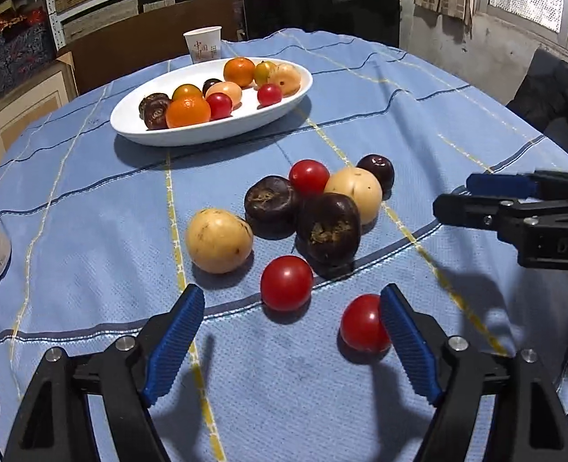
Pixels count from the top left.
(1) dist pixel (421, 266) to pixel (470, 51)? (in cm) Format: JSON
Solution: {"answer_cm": 159.8}
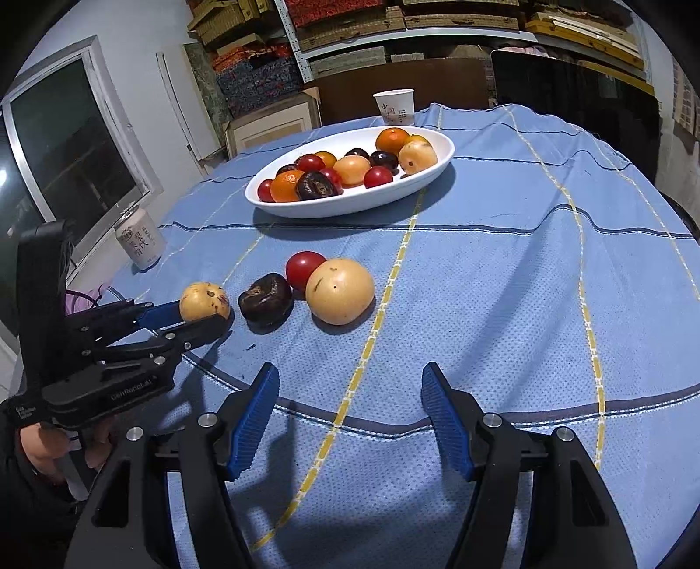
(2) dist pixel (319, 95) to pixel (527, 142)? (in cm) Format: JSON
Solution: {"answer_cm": 118.1}
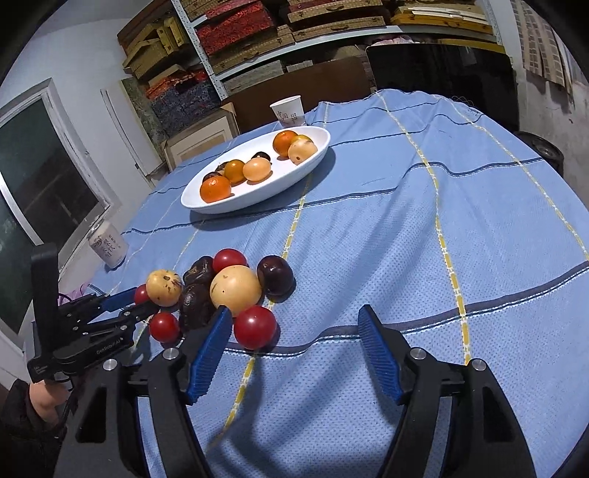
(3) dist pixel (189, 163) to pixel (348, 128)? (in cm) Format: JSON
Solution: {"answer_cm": 53.6}
